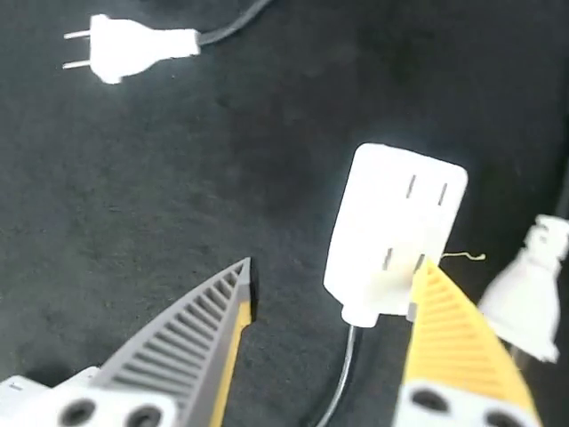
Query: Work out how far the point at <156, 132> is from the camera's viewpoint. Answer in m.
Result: I'd estimate 0.173 metres.
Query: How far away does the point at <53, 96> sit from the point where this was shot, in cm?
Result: Roughly 18.7 centimetres.
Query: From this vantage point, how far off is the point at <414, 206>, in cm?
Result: 13.2 centimetres or so.
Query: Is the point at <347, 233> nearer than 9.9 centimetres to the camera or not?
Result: No
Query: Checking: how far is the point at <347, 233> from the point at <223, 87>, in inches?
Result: It's about 3.0 inches.
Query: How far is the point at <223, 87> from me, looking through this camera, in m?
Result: The depth is 0.163 metres.
